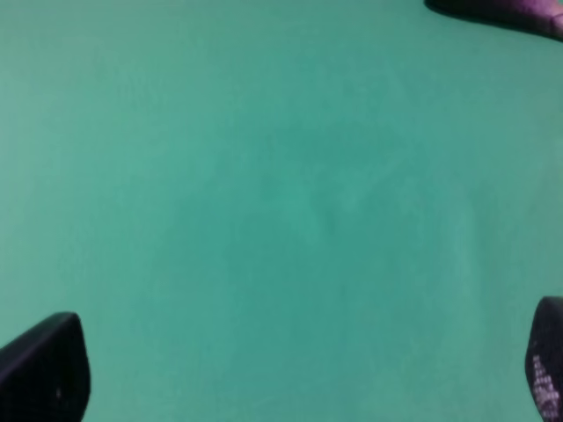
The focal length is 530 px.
Pixel (x=460, y=131) vs pixel (x=309, y=336): is the first one nearer the camera? (yes/no)
no
depth of pixel (x=217, y=118)
478 millimeters
What's the range from the camera to pixel (x=350, y=100)?
500 millimeters
depth from camera for pixel (x=445, y=185)
441 millimeters
Estimate the distance between the camera and pixel (x=424, y=65).
536 millimeters
Pixel (x=319, y=113) is how far from the camera?
487 millimeters
I'd like to know the distance between pixel (x=217, y=118) and pixel (x=350, y=100).
125 millimeters
